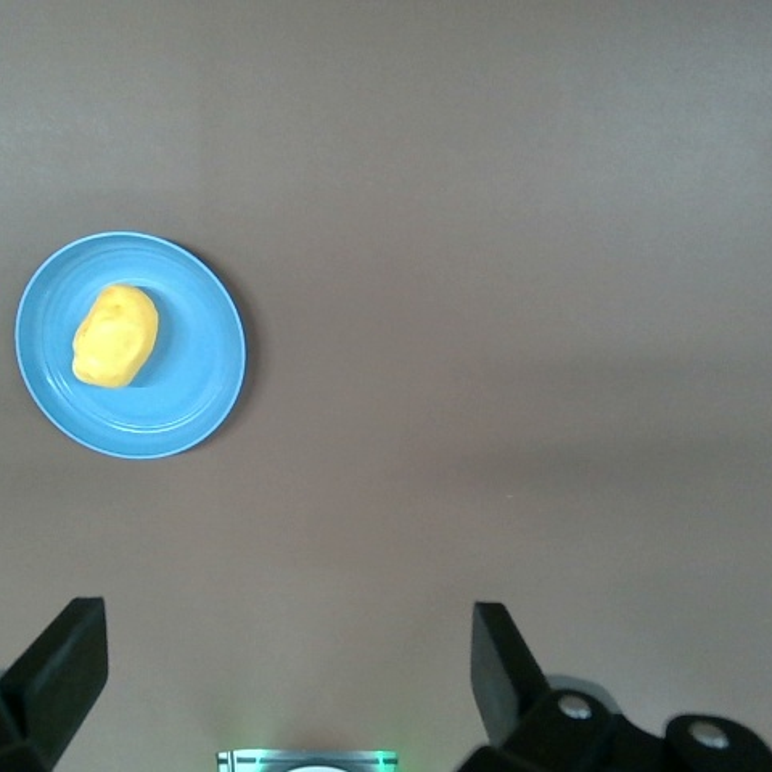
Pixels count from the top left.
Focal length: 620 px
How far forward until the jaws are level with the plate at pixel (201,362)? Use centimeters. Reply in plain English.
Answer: Counting only the direction the gripper points, the plate at pixel (201,362) is ahead of the jaw tips by 39.1 centimeters.
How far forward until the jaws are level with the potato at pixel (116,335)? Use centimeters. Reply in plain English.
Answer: Counting only the direction the gripper points, the potato at pixel (116,335) is ahead of the jaw tips by 34.6 centimeters.
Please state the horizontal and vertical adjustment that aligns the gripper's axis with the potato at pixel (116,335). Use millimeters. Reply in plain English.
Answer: To center the potato at pixel (116,335) on the tool axis, the gripper moves 163 millimeters to the left and 63 millimeters up.
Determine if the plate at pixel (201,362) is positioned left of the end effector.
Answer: Yep.
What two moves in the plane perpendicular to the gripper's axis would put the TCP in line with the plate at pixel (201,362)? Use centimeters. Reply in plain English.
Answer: The alignment correction needed for the plate at pixel (201,362) in the gripper frame is 10.4 centimeters to the left and 3.8 centimeters up.
